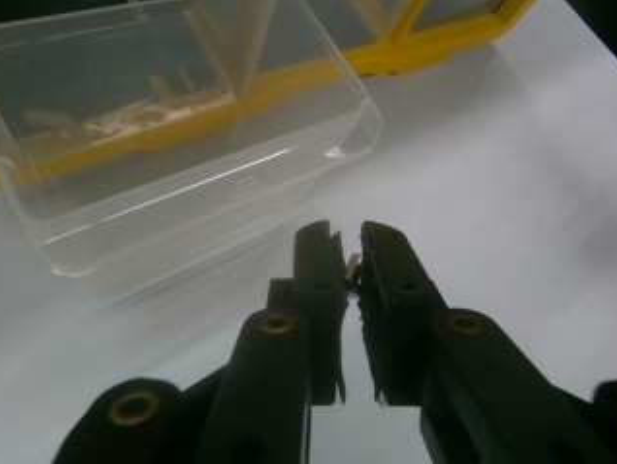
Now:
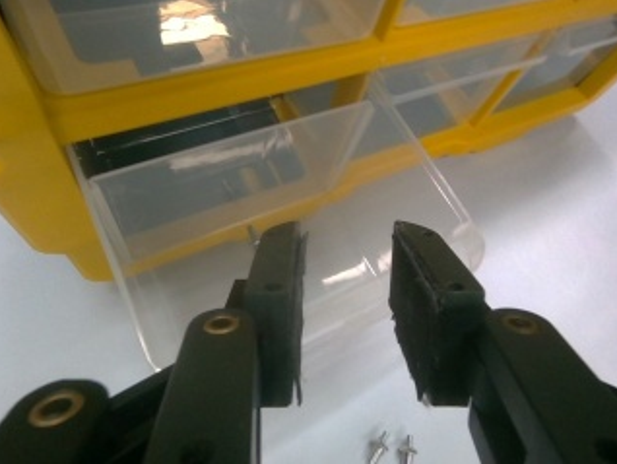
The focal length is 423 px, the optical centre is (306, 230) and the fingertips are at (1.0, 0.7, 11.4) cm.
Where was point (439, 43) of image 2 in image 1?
out of view
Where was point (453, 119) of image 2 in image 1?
[373, 35]
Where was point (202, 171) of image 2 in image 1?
[93, 52]
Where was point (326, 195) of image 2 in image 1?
[243, 104]
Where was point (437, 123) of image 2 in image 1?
[358, 38]
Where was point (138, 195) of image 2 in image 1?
[15, 68]
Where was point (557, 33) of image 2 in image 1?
out of view
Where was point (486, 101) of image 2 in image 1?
[402, 15]
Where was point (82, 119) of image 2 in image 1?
out of view
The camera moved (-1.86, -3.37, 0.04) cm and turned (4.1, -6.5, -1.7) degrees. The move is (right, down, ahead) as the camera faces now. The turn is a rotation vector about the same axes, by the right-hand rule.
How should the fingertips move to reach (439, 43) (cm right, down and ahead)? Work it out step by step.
In image 1: out of view, so can't triangulate
Depth by eye ≈ 17.8 cm
Right of the camera = (x - centre x) × depth / focal length = (439 - 306) × 17.8 / 423 = 5.6 cm
Down from the camera = (y - centre y) × depth / focal length = (43 - 230) × 17.8 / 423 = -7.9 cm
From the fingertips = (right, down, depth) - fingertips = (5.6, -7.9, 17.8) - (1.0, 0.7, 11.4) = (4.6, -8.6, 6.4) cm
Is that point where the fingertips would close? no
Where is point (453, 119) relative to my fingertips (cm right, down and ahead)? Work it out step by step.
In image 1: (373, 35)
Lens distortion: small
With the camera's turn undone = (373, 35) rotated by (-4.1, 6.5, 1.7) degrees = (426, 69)
Parallax in y = 69 - 119 = -50 px
Pixels from centre = 69 - 230 = -161 px
Depth = (focal length × move down - pixels from centre × move ahead) / parallax = (423 × (-3.37) - (-161) × 0.04) / (-50) = (-1425.51 - (-6.44)) / (-50) = -1419.07 / (-50) = 28.4 cm
Right of the camera = (x - centre x) × depth / focal length = (453 - 306) × 28.4 / 423 = 9.9 cm
Down from the camera = (y - centre y) × depth / focal length = (119 - 230) × 28.4 / 423 = -7.5 cm
From the fingertips = (right, down, depth) - fingertips = (9.9, -7.5, 28.4) - (1.0, 0.7, 11.4) = (8.9, -8.2, 17.0) cm
Is that point where the fingertips would close? no
